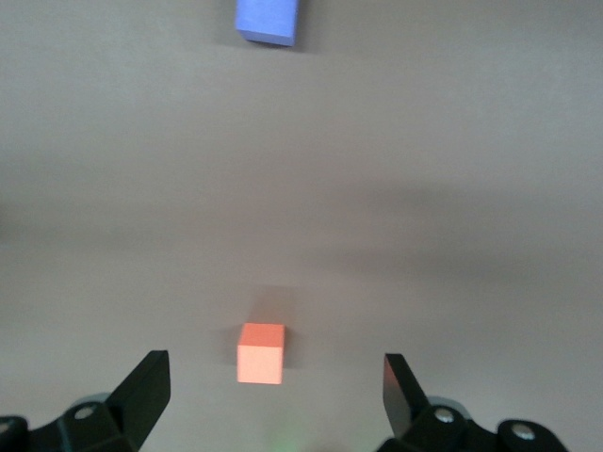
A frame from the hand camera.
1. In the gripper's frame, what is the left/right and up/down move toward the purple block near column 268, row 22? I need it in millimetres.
Shift 23 millimetres left and 248 millimetres up.
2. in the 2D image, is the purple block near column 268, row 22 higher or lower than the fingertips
In the 2D image, the purple block near column 268, row 22 appears higher than the fingertips.
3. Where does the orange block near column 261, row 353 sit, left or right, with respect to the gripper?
Left for the orange block near column 261, row 353.
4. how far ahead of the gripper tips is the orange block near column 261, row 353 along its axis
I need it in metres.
The orange block near column 261, row 353 is 0.331 metres ahead.
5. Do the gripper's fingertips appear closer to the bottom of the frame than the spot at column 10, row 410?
No.
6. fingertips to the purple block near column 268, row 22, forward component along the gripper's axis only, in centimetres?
Something like 24.6 centimetres.
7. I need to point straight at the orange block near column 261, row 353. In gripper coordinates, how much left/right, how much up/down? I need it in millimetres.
The gripper should go 46 millimetres left and 156 millimetres down.
